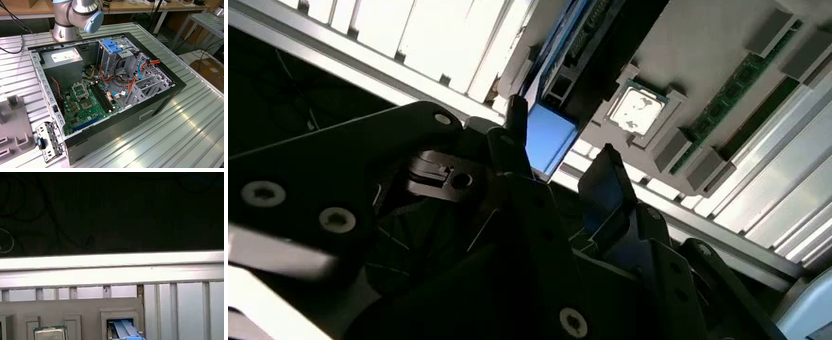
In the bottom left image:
Operator: What's the z-distance of the point at x=10, y=217 from the camera?
Robot: approx. 45.7 in
Operator: Which is closer to where the photo was taken from, the point at x=191, y=227 or the point at x=205, y=322?
Robot: the point at x=205, y=322
Operator: What's the depth to the point at x=38, y=210?
Robot: approx. 45.8 in
Operator: nearer the camera? the point at x=38, y=311 or the point at x=191, y=235
Robot: the point at x=38, y=311
Operator: Along the viewing direction, how far away is the point at x=188, y=185?
Robot: approx. 46.8 in
Operator: Using depth, how far is the point at x=191, y=235 from the point at x=188, y=185?
Robot: approx. 8.5 in
